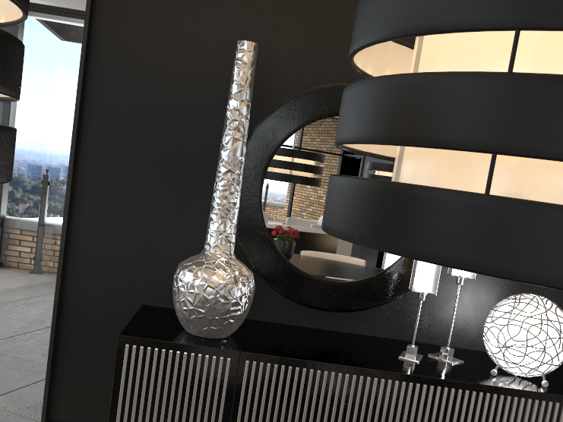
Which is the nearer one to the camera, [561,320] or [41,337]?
[561,320]

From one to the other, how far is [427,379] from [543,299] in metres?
0.61

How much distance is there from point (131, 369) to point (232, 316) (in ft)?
1.47

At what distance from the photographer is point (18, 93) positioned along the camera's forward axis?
30.8 inches

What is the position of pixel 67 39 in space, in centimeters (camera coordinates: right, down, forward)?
(-97, -77, 306)

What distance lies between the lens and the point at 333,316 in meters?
3.21

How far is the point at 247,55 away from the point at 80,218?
3.65 feet

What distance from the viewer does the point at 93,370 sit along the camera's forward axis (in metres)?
3.17

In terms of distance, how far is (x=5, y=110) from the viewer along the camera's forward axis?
3065mm

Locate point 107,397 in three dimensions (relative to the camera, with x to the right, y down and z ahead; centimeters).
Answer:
(-84, 90, 318)

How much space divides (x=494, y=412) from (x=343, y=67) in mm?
1645

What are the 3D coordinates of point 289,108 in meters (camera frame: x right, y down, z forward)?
(0.04, -0.47, 3.12)

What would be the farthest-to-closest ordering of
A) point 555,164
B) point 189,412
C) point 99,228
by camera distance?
point 99,228, point 189,412, point 555,164

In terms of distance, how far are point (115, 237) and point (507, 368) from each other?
6.03 ft

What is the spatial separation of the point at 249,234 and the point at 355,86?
246cm

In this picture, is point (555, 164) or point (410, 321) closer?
point (555, 164)

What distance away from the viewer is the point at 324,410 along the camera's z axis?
2.63 meters

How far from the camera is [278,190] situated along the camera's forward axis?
3145mm

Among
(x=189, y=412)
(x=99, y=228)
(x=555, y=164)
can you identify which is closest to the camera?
(x=555, y=164)

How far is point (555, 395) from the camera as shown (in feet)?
8.77

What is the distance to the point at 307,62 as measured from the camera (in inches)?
123

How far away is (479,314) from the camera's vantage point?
3253 millimetres

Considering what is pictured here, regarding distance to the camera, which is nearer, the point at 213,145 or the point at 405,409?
the point at 405,409
